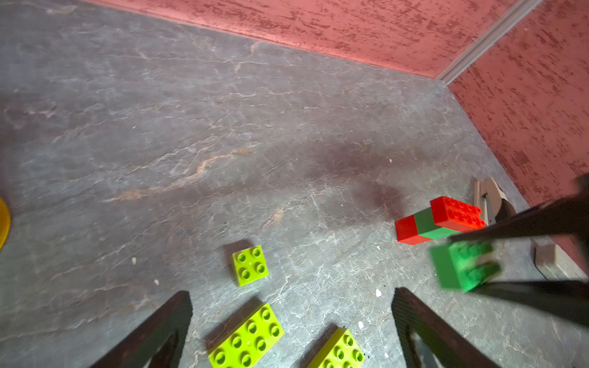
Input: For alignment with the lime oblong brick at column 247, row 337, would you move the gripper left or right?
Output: left
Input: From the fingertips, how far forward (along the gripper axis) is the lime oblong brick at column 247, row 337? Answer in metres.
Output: 0.046 metres
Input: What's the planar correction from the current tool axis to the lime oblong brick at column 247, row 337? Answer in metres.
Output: 0.042 metres left; 0.116 metres down
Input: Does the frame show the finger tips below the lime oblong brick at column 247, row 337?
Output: no
